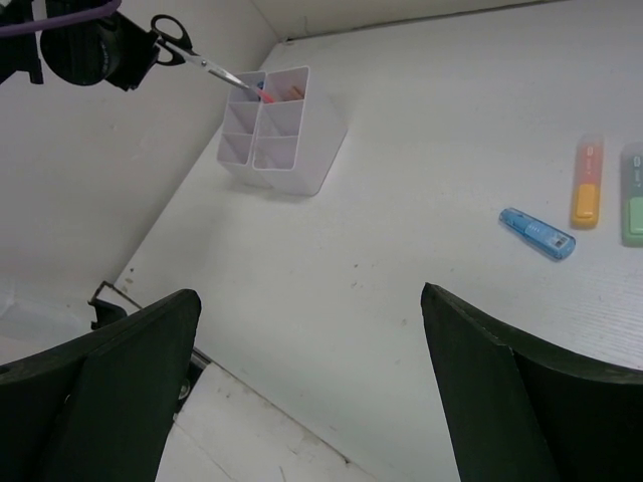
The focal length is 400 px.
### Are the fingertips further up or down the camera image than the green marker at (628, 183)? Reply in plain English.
In the camera image, the fingertips appear further down.

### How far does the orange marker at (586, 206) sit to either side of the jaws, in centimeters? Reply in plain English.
The sideways correction needed to align the end effector with the orange marker at (586, 206) is 28 cm to the right.

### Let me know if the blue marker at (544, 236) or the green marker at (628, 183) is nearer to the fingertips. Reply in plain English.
From the fingertips, the nearer of the blue marker at (544, 236) and the green marker at (628, 183) is the blue marker.

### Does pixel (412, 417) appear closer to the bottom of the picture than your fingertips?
Yes.

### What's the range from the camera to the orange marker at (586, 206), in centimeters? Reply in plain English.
The depth of the orange marker at (586, 206) is 41 cm.

